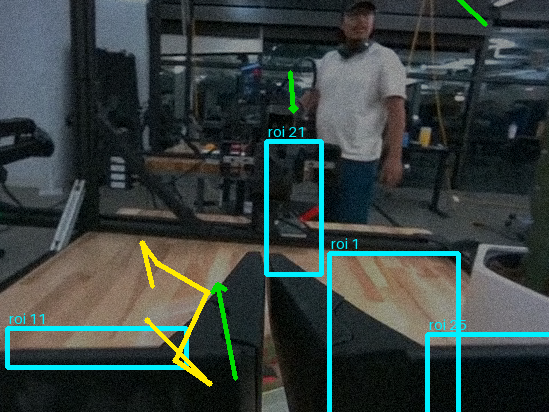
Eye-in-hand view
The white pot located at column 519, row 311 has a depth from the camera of 31.5 centimetres.
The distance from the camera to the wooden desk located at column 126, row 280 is 53.7 centimetres.
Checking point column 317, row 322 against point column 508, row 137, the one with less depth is point column 317, row 322.
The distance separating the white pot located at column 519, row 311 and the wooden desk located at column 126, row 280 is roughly 47.2 centimetres.
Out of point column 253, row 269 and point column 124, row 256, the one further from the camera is point column 124, row 256.
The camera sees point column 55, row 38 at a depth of 352.4 centimetres.
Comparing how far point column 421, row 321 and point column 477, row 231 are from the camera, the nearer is point column 421, row 321.
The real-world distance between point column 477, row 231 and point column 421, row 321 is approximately 322.6 centimetres.
